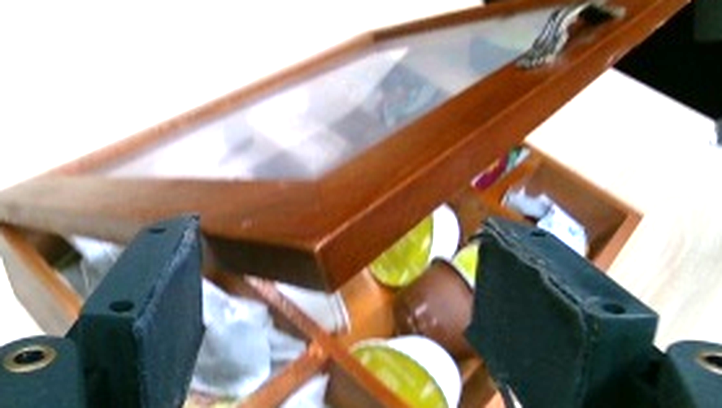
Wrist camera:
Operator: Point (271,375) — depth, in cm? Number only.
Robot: 19.9
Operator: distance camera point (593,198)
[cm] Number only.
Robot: 33.1
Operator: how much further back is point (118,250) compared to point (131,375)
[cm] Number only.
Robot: 15.4
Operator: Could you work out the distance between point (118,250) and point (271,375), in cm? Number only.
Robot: 8.3
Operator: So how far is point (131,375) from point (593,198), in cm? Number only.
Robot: 30.7
